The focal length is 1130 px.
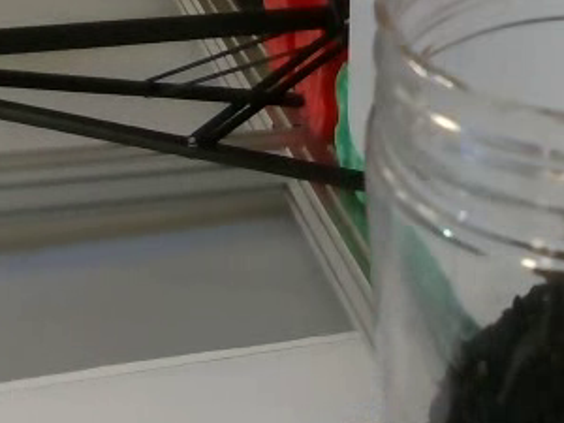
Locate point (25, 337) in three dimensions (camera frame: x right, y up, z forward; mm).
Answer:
(-230, -114, 1032)

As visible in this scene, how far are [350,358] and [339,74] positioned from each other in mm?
297

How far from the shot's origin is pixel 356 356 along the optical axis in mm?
1001

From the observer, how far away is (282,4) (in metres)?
1.31

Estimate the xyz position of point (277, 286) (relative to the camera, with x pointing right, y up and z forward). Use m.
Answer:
(-0.005, -0.074, 1.118)

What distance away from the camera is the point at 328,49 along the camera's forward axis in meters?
1.04

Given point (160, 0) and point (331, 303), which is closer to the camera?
point (331, 303)

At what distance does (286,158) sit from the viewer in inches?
36.20

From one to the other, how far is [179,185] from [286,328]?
0.842 feet

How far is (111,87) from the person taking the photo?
1116 millimetres

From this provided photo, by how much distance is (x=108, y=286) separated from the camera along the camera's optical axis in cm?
111.4

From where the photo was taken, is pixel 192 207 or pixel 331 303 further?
pixel 192 207

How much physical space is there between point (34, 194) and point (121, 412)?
1.088 ft

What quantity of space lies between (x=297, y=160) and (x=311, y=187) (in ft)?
0.78

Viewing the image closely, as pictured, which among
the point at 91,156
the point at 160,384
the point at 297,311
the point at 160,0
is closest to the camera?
the point at 160,384

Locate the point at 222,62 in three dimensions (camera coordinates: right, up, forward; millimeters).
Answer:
(-80, 201, 1564)

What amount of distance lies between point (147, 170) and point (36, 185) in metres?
0.12

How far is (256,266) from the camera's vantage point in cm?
115.6

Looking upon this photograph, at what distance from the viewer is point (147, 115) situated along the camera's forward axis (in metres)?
1.38

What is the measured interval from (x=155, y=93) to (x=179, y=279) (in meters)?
0.19

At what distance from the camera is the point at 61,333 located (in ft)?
3.41

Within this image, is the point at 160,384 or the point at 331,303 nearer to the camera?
the point at 160,384

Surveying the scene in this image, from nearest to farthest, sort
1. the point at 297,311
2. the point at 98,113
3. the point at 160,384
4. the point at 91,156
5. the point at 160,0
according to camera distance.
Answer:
the point at 160,384
the point at 297,311
the point at 91,156
the point at 98,113
the point at 160,0
